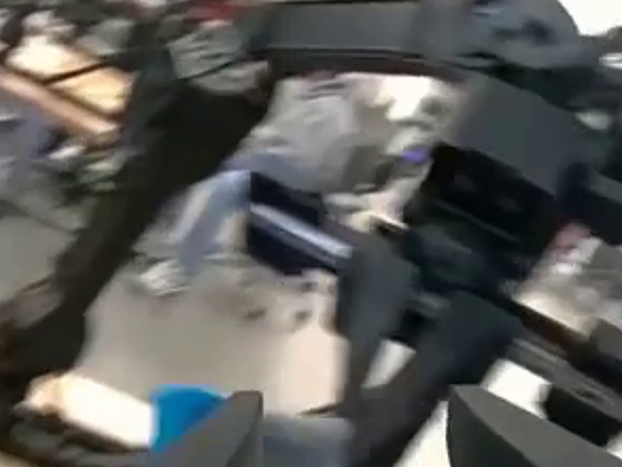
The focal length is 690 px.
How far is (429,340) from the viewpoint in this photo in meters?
0.256

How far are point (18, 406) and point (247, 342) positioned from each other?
2316 millimetres

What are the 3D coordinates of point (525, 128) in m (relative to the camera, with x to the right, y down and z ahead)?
(0.074, -0.036, 0.245)

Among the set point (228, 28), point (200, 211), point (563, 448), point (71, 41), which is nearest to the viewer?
point (563, 448)

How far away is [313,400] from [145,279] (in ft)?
2.869

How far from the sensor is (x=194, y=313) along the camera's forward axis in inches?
115.99

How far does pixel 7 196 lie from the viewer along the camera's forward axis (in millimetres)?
2825

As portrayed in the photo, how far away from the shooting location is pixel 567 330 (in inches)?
10.48

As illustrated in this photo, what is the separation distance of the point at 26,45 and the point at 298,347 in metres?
1.719

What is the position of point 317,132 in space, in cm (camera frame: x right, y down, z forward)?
(2.4, -41.0, 289.4)

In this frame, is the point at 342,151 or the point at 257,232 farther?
the point at 342,151

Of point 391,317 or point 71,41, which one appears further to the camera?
point 71,41

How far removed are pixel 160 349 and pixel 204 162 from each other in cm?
211.9

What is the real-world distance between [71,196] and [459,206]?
304.4cm

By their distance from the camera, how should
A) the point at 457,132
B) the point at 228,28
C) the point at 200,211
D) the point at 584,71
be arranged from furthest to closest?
1. the point at 200,211
2. the point at 228,28
3. the point at 584,71
4. the point at 457,132

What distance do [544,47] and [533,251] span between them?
0.337ft

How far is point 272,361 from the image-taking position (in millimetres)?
2868

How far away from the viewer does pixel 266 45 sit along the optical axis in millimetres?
468

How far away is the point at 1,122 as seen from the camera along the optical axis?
206.7 centimetres

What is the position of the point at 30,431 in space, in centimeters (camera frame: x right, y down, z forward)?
(-27.7, 19.6, 65.4)

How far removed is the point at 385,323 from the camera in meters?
0.255

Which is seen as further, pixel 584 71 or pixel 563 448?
pixel 584 71

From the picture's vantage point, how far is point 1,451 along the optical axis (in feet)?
2.067
